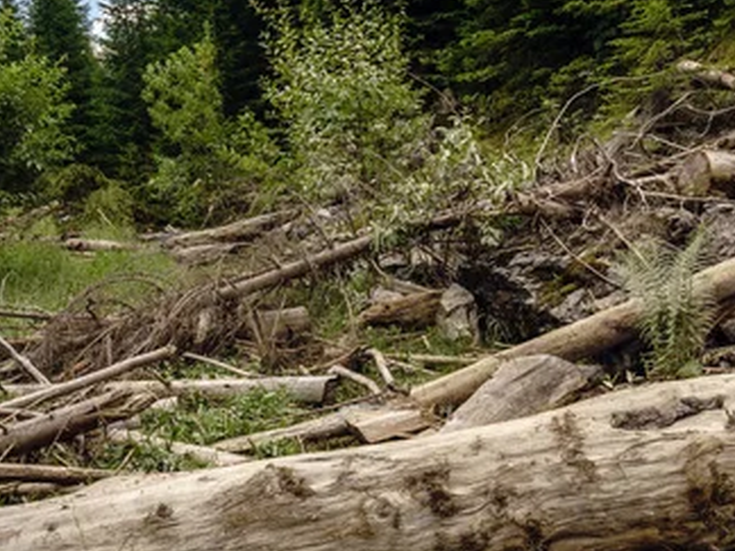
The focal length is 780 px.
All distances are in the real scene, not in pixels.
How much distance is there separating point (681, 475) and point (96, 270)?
928cm

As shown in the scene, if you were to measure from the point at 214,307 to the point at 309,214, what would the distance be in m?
1.82

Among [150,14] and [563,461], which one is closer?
[563,461]

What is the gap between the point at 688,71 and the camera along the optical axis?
8951 millimetres

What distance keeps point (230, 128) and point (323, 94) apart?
32.1ft

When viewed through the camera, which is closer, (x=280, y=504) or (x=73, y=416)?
(x=280, y=504)

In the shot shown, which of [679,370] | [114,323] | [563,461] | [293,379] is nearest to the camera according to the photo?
[563,461]

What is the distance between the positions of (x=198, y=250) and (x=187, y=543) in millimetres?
8723

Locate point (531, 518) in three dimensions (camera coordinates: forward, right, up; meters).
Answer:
(2.47, 0.53, -0.78)

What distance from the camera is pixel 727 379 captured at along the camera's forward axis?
9.11ft

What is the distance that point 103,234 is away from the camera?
51.6 ft

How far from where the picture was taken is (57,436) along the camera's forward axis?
4402mm

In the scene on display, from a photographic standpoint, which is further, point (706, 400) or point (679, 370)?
point (679, 370)

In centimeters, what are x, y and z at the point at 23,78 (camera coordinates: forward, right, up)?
(1005, -430, 247)

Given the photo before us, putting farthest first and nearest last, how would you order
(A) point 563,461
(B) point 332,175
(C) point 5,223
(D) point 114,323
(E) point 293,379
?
1. (C) point 5,223
2. (B) point 332,175
3. (D) point 114,323
4. (E) point 293,379
5. (A) point 563,461

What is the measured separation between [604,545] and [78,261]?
1011 centimetres

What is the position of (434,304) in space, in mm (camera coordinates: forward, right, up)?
(6551, 569, -252)

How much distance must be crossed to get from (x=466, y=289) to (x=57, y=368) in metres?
3.26

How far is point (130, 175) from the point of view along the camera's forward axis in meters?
22.8

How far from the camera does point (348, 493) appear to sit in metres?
2.62

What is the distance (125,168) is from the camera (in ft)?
75.7

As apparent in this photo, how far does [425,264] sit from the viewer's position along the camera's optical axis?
7.05m

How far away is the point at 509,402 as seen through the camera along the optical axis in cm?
403
